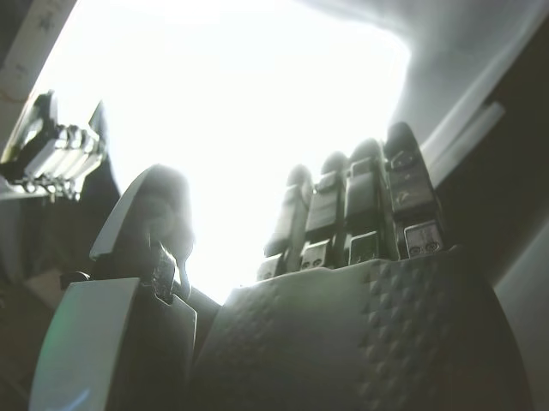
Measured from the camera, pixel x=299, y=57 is 37.0 centimetres away.
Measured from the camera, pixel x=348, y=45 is 34.4 centimetres away.
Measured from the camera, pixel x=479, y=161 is 32.7 centimetres away.
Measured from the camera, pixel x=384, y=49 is 33.3 centimetres away.
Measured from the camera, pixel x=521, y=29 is 27.2 centimetres away.
